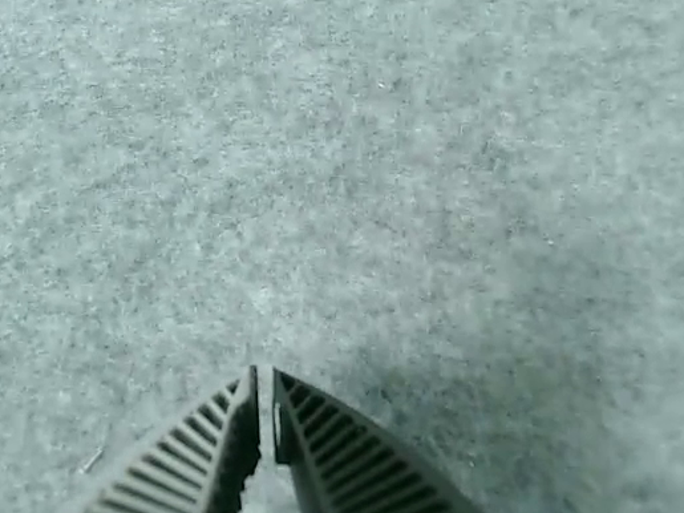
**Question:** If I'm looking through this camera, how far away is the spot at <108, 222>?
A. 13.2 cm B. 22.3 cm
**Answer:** B

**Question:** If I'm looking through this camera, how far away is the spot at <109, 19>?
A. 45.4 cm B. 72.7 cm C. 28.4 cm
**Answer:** C

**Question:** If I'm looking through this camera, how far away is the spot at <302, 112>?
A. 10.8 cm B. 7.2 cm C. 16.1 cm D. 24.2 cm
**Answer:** D

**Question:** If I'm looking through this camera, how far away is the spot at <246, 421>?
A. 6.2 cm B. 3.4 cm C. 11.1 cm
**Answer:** C

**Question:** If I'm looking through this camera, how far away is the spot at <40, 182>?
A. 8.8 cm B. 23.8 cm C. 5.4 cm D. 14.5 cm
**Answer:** B

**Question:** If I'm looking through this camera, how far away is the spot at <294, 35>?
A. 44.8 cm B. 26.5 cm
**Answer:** B

